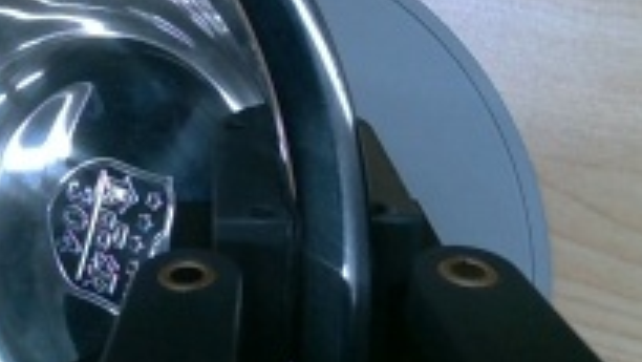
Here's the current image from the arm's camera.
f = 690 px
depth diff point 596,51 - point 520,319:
9.5 cm.
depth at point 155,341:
6.3 cm.
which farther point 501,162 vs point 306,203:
Point 501,162.
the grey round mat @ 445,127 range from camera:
15.7 cm.
